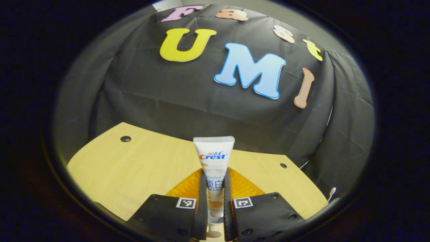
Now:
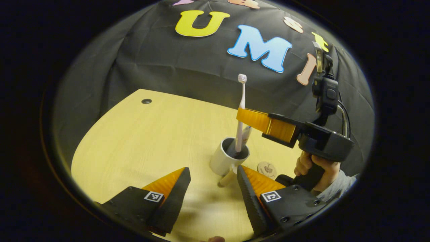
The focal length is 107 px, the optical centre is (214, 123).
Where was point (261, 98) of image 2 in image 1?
[256, 133]
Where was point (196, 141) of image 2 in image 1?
hidden
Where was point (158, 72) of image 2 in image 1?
[141, 104]
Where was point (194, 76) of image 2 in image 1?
[178, 111]
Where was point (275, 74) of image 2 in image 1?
[270, 101]
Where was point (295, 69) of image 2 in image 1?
[291, 91]
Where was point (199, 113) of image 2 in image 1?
[181, 156]
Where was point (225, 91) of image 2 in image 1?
[213, 130]
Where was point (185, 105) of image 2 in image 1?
[166, 145]
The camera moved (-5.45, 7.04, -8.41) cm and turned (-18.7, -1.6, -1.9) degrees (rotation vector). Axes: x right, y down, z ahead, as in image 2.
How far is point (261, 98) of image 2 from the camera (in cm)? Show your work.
In image 1: (256, 133)
Lens distortion: too large to triangulate
Estimated depth ≈ 68.8 cm
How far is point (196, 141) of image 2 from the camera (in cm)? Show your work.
In image 1: hidden, so can't triangulate
Estimated depth ≈ 36.4 cm
